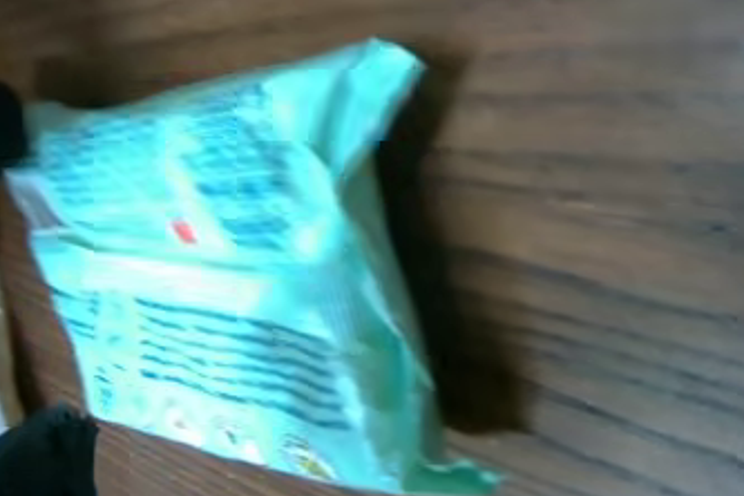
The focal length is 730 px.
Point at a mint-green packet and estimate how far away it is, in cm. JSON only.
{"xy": [199, 197], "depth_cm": 11.8}
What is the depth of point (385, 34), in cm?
12.0
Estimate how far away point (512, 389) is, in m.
0.13
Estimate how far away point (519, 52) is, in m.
0.11
